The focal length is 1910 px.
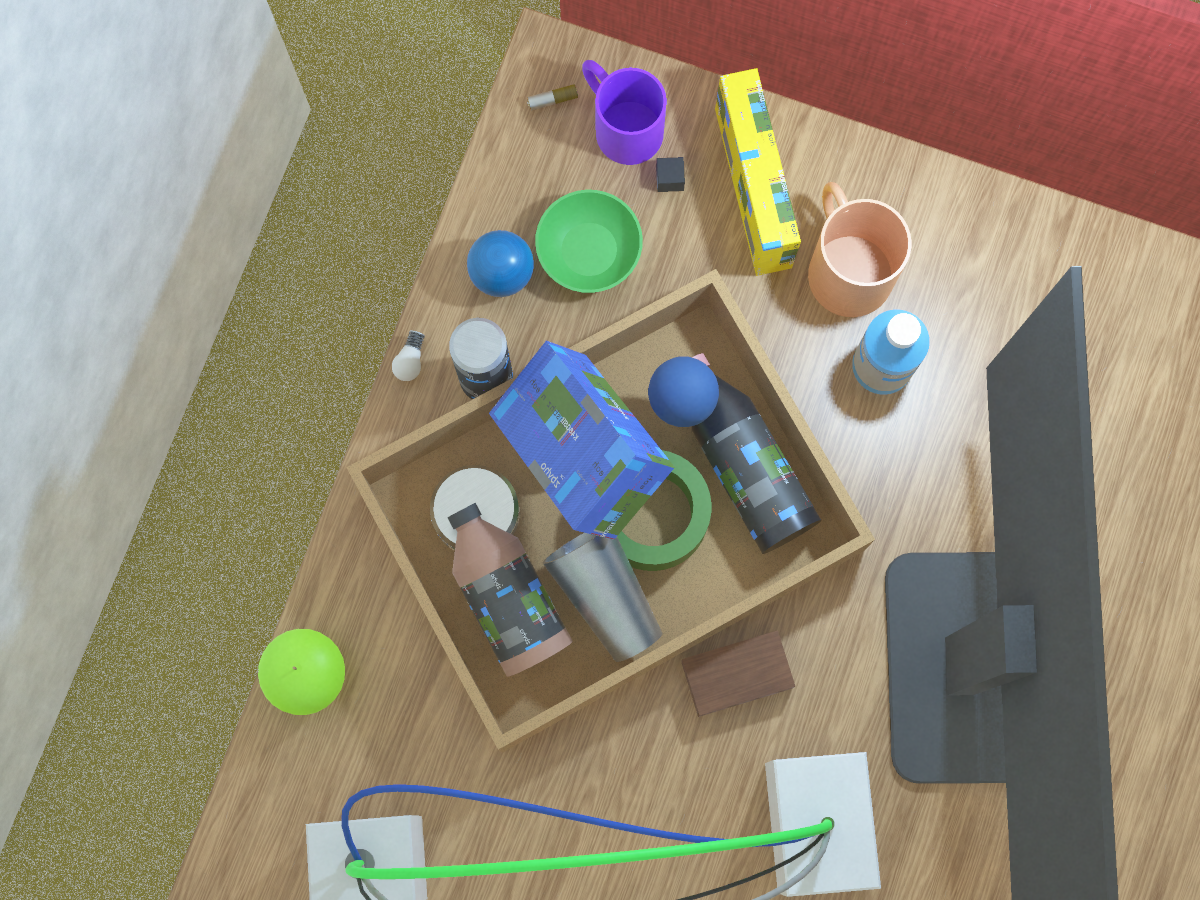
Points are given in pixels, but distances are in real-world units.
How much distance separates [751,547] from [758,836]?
350mm

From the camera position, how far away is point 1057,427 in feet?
4.881

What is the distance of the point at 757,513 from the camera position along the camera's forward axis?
180.6 cm

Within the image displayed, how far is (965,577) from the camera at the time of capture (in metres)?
1.844

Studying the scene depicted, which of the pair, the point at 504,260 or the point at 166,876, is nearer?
the point at 504,260

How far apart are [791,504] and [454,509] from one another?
1.051ft

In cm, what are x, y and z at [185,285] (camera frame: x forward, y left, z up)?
(233.0, 50.4, 20.0)

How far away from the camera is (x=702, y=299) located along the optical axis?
73.97 inches

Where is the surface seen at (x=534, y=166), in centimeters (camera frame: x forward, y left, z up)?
(193.6, 6.6, 28.7)

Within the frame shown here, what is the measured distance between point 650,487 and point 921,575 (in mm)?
305

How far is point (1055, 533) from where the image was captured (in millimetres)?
1497

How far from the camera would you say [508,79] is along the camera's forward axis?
6.410ft

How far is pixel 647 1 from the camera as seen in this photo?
214.4cm

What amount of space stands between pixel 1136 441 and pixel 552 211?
2.027 feet

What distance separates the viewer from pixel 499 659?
70.10 inches

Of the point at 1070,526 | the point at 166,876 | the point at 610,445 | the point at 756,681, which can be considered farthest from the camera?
the point at 166,876

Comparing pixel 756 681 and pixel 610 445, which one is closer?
pixel 610 445
